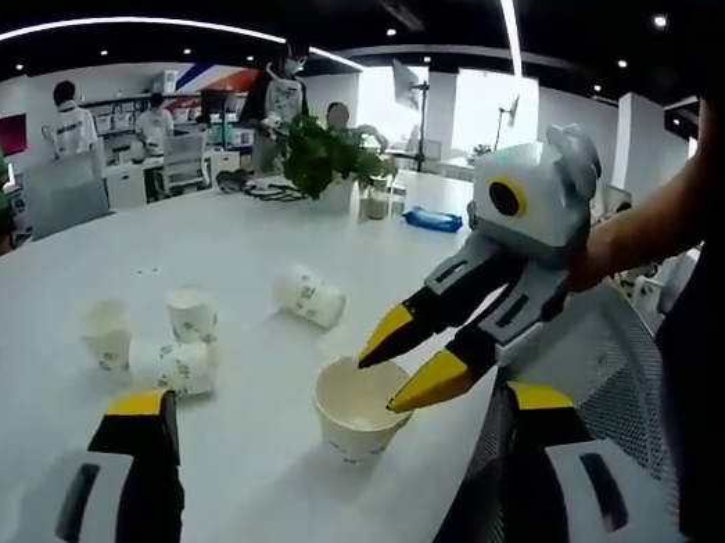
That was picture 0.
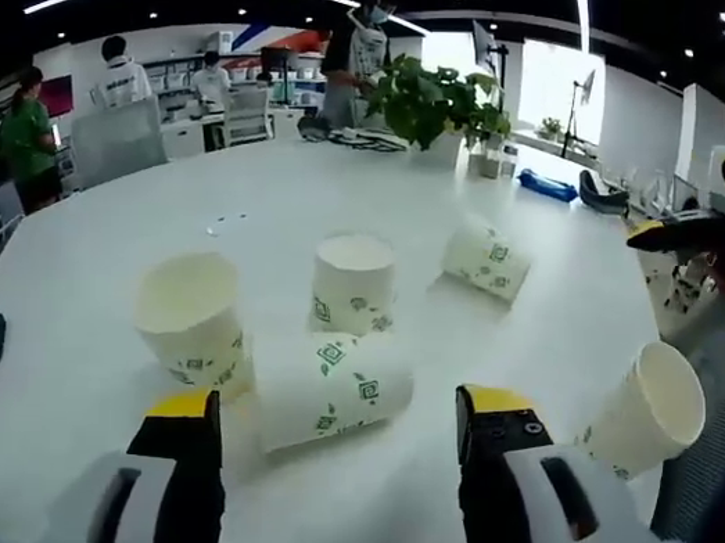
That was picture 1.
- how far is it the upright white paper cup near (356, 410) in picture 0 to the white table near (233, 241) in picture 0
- 551 millimetres
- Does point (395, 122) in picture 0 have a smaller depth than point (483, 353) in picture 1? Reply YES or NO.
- NO
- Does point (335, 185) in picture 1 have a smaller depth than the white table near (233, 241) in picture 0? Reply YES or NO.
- YES
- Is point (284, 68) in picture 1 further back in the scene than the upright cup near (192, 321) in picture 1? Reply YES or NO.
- YES
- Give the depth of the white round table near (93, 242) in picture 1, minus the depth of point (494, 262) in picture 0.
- 127 millimetres
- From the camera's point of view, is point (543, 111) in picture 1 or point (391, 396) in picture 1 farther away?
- point (543, 111) in picture 1
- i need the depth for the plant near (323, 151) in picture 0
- 749 millimetres
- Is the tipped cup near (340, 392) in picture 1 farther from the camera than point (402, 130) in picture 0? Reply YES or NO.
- NO
